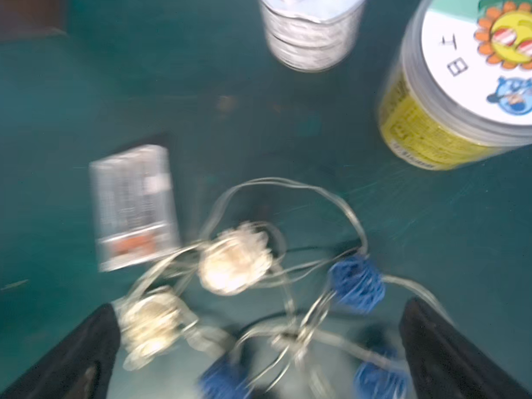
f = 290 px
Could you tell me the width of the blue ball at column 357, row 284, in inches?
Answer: I'd put it at 1.2 inches.
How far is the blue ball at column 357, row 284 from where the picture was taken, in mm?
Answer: Its depth is about 191 millimetres.
